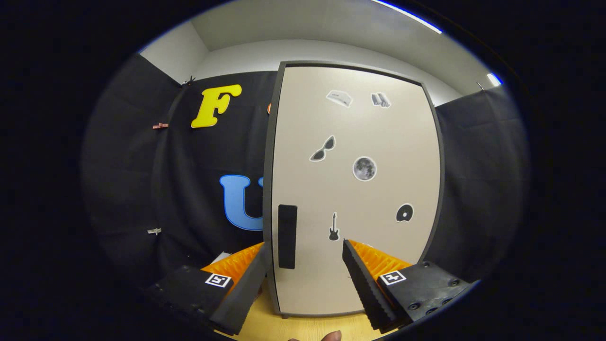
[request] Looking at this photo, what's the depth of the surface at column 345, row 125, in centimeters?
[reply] It's about 26.5 centimeters away.
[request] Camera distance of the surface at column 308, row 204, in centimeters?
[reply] About 26.8 centimeters from the camera.
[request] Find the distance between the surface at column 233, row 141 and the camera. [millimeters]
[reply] Looks like 696 millimeters.
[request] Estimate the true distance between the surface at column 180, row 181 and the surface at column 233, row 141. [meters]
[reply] Best guess: 0.433 meters.
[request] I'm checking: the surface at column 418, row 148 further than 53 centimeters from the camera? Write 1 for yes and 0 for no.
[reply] 0
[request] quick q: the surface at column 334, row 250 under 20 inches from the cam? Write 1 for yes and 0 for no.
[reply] 1
